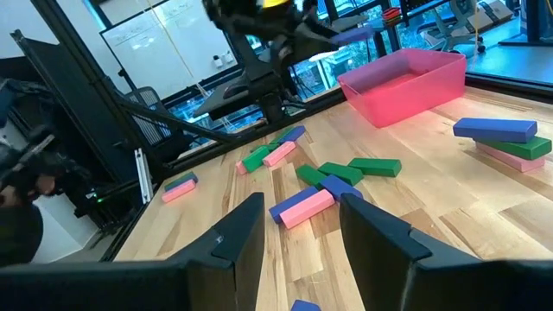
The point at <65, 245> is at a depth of 2682 millimeters.
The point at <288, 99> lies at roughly 785 millimeters from the camera.
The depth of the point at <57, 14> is 598 millimeters.
